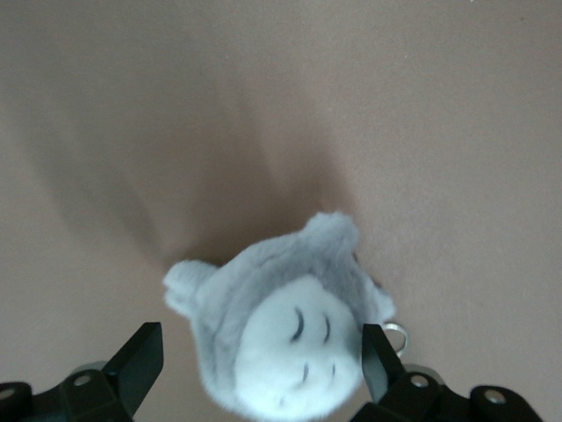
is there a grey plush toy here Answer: Yep.
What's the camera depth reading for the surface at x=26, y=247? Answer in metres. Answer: 0.196
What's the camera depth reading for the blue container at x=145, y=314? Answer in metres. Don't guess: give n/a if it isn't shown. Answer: n/a
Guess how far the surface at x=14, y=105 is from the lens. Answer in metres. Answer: 0.172
